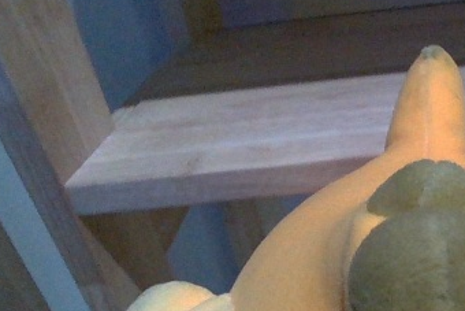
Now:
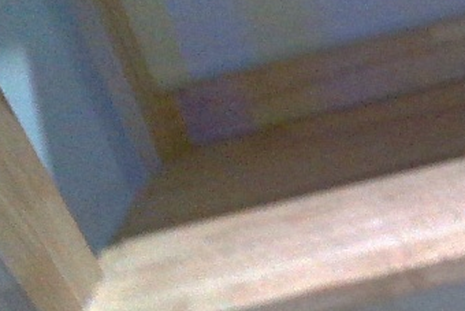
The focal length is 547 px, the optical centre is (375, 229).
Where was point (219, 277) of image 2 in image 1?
[239, 139]
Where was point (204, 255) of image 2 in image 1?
[225, 119]
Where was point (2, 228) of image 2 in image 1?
[5, 32]
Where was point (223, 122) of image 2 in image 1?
[261, 6]
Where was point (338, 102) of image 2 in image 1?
[386, 0]
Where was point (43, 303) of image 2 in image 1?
[44, 130]
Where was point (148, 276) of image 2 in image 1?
[162, 131]
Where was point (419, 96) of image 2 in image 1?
out of view
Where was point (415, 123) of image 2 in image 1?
out of view
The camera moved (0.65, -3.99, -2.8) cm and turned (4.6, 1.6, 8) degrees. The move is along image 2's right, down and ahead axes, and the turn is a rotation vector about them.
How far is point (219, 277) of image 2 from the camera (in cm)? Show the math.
In image 1: (239, 139)
Lens distortion: small
Without the rotation = (239, 139) rotated by (-4.6, -1.6, -8) degrees = (216, 204)
Parallax in y = 204 - 277 = -73 px
Pixels from centre = 204 - 229 = -25 px
Depth = (focal length · move down - pixels from centre · move ahead) / parallax = (547 · (-3.99) - (-25) · (-2.8)) / (-73) = (-2182.53 - 70) / (-73) = -2252.53 / (-73) = 30.9 cm
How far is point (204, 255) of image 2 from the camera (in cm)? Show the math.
In image 1: (225, 119)
Lens distortion: small
Without the rotation = (225, 119) rotated by (-4.6, -1.6, -8) degrees = (199, 186)
Parallax in y = 186 - 255 = -69 px
Pixels from centre = 186 - 229 = -43 px
Depth = (focal length · move down - pixels from centre · move ahead) / parallax = (547 · (-3.99) - (-43) · (-2.8)) / (-69) = (-2182.53 - 120.4) / (-69) = -2302.93 / (-69) = 33.4 cm
